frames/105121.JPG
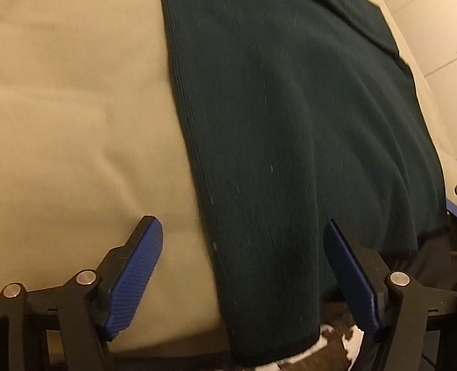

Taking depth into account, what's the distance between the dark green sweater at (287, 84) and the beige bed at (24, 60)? 6.6 inches.
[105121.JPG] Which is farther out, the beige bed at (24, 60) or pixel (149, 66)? Pixel (149, 66).
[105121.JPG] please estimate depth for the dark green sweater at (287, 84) 7.3 inches.
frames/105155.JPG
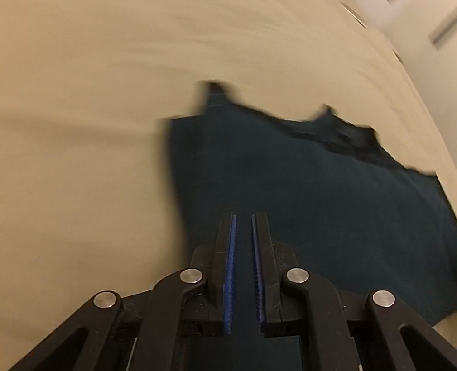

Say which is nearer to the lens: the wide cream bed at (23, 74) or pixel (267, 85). The wide cream bed at (23, 74).
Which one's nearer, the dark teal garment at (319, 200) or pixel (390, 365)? Pixel (390, 365).
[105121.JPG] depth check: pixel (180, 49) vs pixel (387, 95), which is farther Pixel (387, 95).
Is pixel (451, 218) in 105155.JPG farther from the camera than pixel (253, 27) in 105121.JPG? Yes.
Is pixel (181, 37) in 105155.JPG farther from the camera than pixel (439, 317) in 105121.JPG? Yes.
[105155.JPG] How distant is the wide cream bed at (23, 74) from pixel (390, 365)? 11.8 inches.
